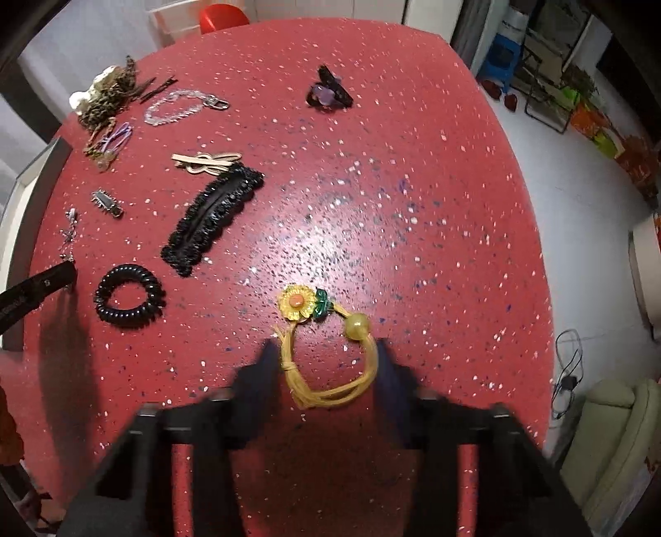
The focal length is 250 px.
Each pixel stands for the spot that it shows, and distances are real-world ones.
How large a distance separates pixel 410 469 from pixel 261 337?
0.114 metres

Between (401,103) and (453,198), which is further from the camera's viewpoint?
(401,103)

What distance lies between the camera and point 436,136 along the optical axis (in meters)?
0.163

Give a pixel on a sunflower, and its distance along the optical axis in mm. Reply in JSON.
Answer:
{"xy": [295, 303], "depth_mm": 124}

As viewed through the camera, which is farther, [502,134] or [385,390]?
[502,134]

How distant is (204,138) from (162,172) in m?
0.043

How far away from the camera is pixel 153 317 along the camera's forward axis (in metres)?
0.130

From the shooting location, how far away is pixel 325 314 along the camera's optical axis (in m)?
0.131

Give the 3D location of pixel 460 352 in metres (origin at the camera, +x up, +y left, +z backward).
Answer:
(-0.039, -0.077, -0.125)

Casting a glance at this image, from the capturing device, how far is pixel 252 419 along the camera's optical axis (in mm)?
74

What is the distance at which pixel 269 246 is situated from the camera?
14.0 centimetres

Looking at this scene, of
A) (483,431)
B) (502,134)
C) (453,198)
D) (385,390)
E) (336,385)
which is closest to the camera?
(483,431)

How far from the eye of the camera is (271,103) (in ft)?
0.565

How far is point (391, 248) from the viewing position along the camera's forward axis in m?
0.139

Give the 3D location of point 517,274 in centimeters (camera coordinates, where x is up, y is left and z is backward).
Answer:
(0.5, -13.1, -13.5)

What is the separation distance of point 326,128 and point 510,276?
0.165 m

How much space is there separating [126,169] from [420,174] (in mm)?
246

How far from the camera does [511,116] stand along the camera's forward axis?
926mm
